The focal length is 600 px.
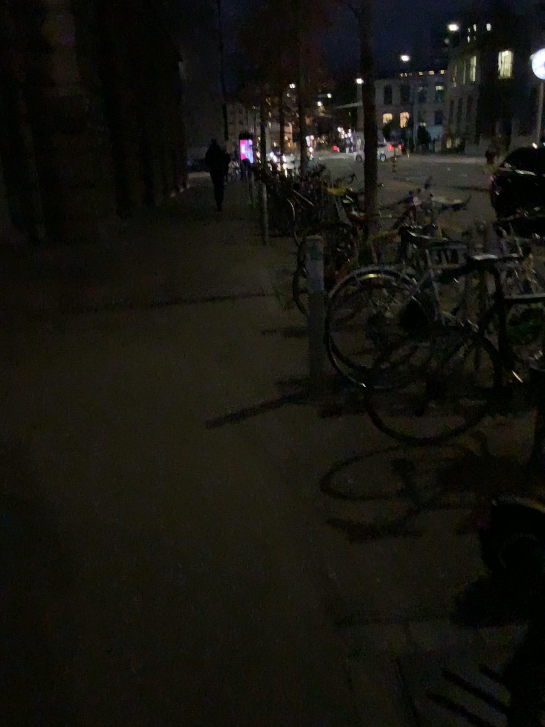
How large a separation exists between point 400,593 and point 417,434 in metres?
1.19

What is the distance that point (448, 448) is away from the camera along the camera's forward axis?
117 inches

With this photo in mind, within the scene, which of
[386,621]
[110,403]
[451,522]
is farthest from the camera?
[110,403]

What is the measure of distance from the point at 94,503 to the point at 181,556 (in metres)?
0.56

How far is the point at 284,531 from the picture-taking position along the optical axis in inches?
92.7

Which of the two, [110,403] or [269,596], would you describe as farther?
[110,403]

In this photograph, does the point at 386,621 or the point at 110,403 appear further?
the point at 110,403

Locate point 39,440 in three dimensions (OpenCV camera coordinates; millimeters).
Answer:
(-1209, 442, 3137)

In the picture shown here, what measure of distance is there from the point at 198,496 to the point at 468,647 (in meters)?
1.24

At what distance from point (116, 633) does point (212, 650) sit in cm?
31

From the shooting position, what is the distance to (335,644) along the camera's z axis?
1818 millimetres

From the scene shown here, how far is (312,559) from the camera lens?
2191mm

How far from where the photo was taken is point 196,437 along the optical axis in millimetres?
3148

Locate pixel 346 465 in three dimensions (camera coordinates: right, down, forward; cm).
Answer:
(35, 52, 284)

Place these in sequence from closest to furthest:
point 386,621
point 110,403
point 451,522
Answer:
point 386,621 < point 451,522 < point 110,403

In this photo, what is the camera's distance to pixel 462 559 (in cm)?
217

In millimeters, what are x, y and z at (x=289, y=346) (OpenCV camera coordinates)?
(138, -69, 4562)

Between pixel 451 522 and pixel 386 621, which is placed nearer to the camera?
pixel 386 621

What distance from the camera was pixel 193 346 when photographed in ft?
15.0

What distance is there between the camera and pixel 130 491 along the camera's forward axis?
2.65 m

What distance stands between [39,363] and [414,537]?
2.97 meters

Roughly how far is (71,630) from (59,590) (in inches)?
8.0

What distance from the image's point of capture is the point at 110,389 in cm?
377
